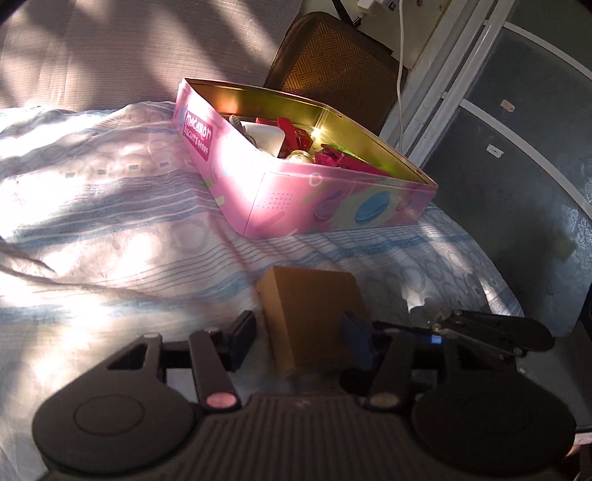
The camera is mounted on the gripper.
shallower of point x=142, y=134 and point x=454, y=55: Point x=142, y=134.
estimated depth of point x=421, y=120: 63 cm.
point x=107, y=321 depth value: 12 cm.
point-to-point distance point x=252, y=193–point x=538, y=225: 59 cm.
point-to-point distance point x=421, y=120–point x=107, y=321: 77 cm.
